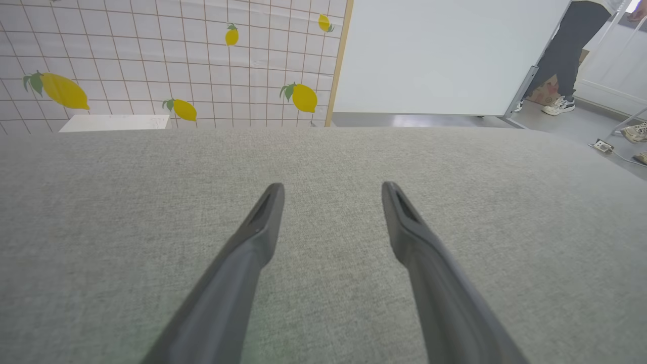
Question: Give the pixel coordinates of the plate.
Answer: Not in view

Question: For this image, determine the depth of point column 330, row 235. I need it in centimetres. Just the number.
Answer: 14.0

